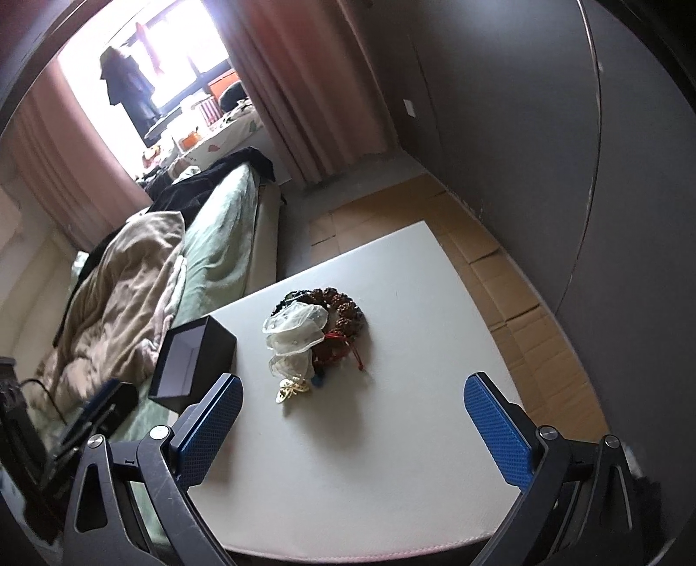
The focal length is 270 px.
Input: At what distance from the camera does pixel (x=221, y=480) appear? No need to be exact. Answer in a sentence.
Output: From the lens, pixel (x=221, y=480) is about 227 mm away.
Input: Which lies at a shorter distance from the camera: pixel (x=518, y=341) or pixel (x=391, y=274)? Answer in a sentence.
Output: Measured from the camera, the closer of pixel (x=518, y=341) and pixel (x=391, y=274) is pixel (x=391, y=274).
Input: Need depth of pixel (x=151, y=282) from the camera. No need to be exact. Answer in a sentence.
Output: From where the picture was taken, pixel (x=151, y=282) is about 535 mm away.
